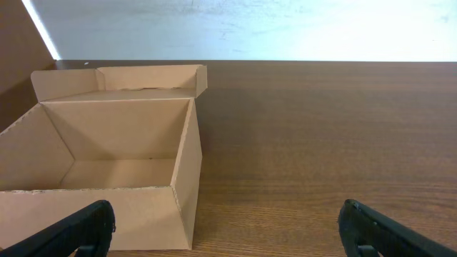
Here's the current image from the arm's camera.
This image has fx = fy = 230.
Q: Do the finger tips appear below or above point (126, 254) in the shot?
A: In the shot, the finger tips are above point (126, 254).
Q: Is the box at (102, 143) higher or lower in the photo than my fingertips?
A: The box at (102, 143) is higher in the photo.
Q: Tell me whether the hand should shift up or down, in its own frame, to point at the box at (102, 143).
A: Move down.
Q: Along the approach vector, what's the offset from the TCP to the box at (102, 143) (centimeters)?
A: Looks like 20.8 cm.
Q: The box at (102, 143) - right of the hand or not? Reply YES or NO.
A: NO
